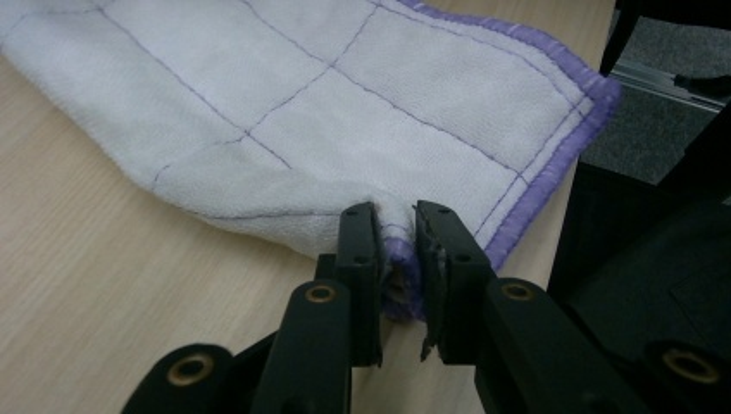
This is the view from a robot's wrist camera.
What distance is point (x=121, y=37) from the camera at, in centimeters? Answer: approximately 14.2 cm
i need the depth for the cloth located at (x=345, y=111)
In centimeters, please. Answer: approximately 12.8 cm
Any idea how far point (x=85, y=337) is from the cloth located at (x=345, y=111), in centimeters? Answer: approximately 10.4 cm
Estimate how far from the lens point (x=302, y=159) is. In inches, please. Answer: approximately 4.6 in
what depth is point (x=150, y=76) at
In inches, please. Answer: approximately 5.2 in
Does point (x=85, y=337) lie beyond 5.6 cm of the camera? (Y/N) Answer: Y
